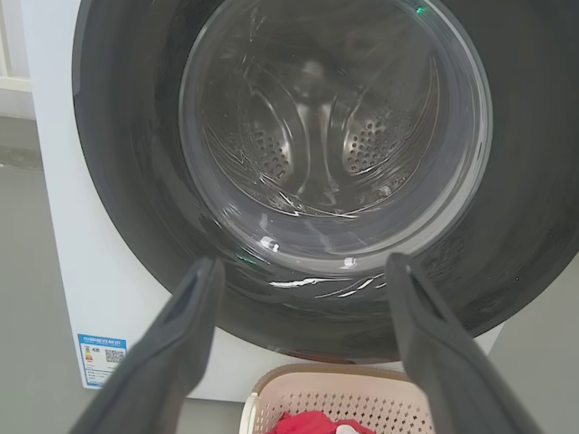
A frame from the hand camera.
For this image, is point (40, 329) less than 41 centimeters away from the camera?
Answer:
no
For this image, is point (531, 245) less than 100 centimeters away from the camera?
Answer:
yes
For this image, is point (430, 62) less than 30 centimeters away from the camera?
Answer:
no
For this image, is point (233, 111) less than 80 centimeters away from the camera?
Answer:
yes
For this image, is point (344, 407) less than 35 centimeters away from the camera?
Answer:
no
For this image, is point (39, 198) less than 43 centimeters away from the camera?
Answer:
no
